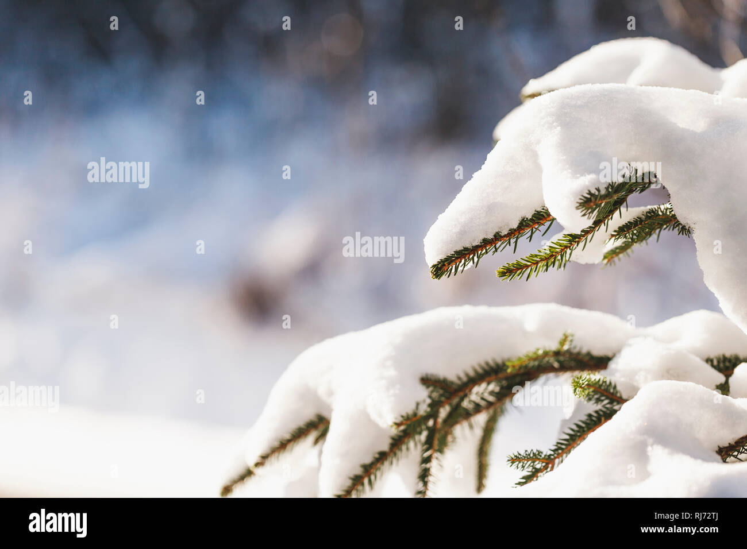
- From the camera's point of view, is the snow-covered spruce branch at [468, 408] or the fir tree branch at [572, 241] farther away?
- The snow-covered spruce branch is more distant.
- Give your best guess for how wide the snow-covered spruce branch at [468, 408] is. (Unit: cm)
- It measures about 10.3 centimetres.
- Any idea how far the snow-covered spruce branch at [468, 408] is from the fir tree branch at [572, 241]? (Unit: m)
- They're about 0.248 metres apart.
